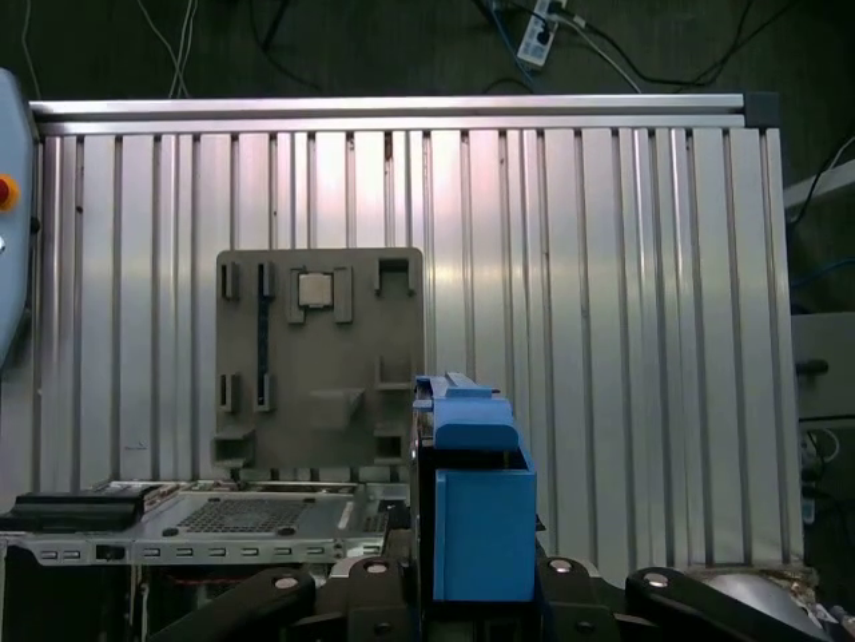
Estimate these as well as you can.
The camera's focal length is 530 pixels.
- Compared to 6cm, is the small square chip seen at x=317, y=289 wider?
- nope
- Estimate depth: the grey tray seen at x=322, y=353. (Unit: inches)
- roughly 20.9in
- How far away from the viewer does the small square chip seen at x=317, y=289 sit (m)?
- roughly 0.526m
